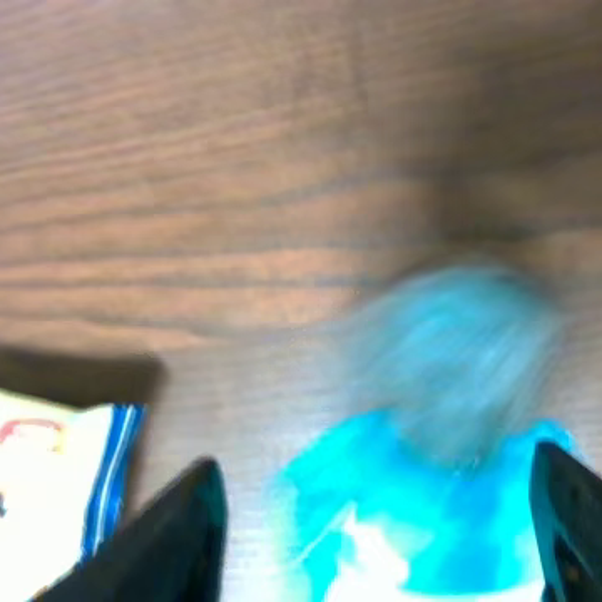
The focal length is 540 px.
How far should the hand move laterally to line up with the bottle at <435, 425> (cm)? right: 2.7 cm
How much reach is still needed along the approach axis to get level with the bottle at <435, 425> (cm)? ~9.7 cm
